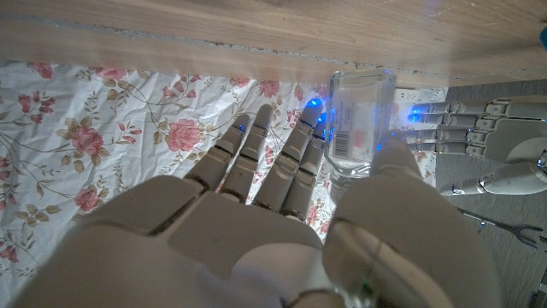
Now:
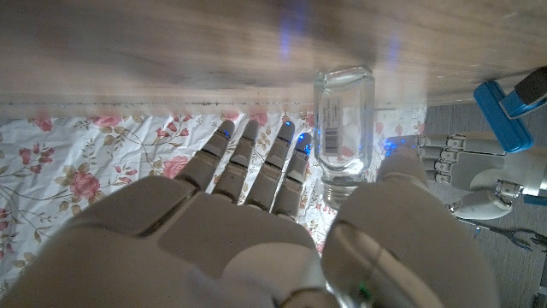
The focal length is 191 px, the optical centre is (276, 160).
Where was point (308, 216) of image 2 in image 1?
[314, 193]
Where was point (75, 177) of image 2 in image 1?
[77, 131]
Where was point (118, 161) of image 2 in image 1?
[122, 118]
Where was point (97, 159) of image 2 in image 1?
[100, 114]
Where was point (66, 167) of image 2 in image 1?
[67, 119]
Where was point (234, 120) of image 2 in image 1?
[244, 85]
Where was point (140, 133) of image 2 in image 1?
[145, 90]
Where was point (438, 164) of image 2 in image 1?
[470, 134]
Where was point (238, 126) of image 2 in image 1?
[248, 93]
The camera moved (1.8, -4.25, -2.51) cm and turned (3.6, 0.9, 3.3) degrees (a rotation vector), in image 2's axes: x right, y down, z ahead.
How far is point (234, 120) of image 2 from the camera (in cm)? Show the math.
In image 1: (244, 85)
Lens distortion: small, but non-square pixels can throw off triangulation
Estimated depth ~ 57.0 cm
